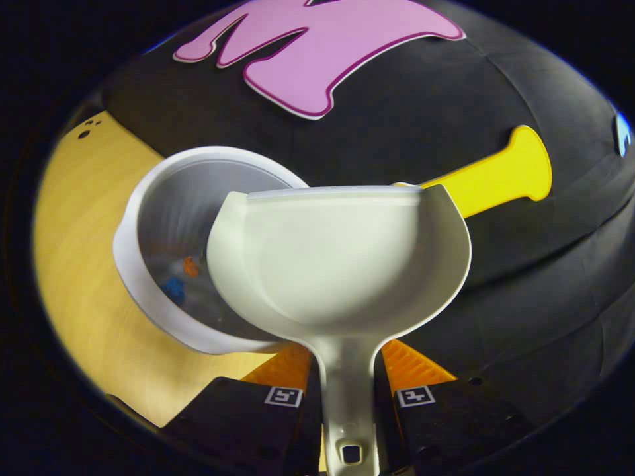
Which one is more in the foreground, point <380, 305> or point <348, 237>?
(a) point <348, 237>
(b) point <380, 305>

(b)

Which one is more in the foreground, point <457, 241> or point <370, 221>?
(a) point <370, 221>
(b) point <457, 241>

(b)

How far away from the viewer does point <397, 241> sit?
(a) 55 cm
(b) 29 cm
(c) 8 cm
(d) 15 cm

(d)

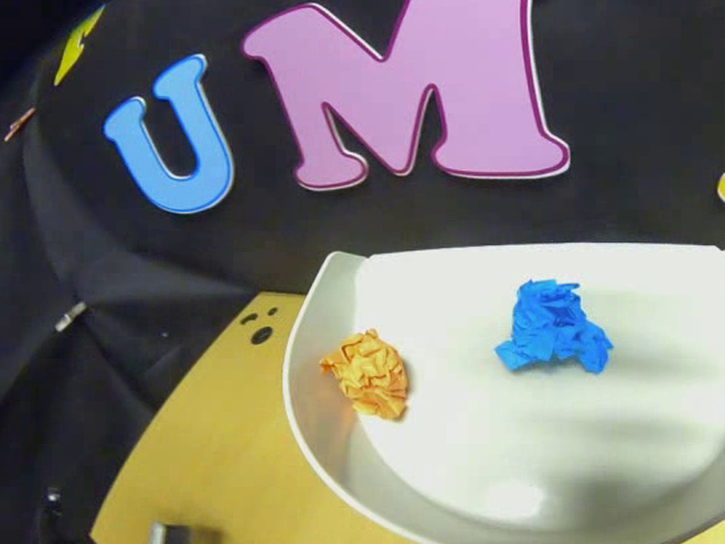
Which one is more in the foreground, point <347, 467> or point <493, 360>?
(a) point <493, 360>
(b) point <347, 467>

(b)

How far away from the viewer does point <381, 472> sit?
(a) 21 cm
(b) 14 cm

(b)

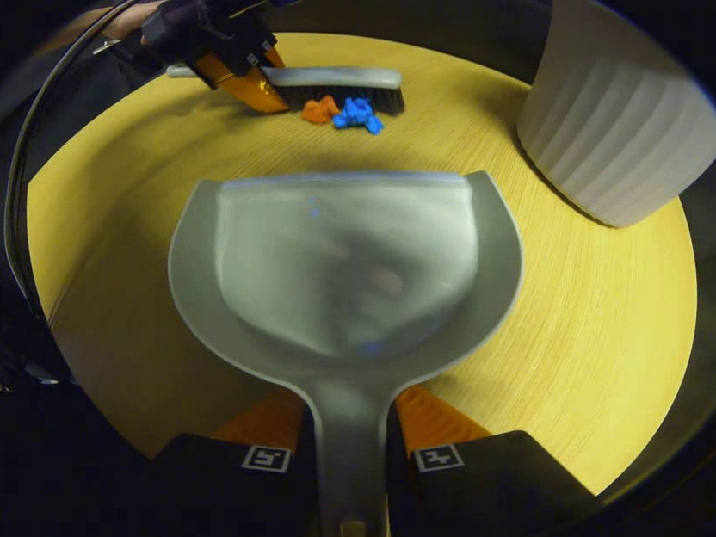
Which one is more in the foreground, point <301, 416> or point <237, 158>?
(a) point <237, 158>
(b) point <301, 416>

(b)

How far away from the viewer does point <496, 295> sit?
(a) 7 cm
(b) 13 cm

(b)

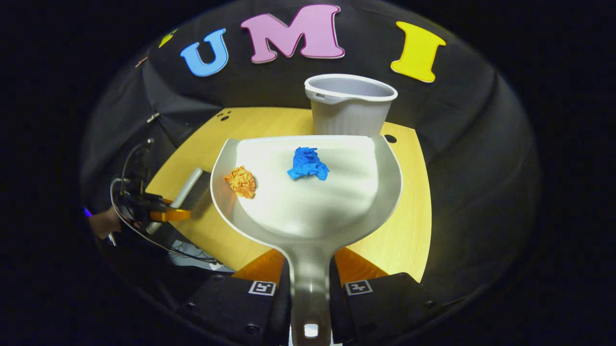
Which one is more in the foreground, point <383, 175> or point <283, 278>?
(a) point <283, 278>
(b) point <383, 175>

(a)

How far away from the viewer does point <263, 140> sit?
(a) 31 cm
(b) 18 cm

(b)

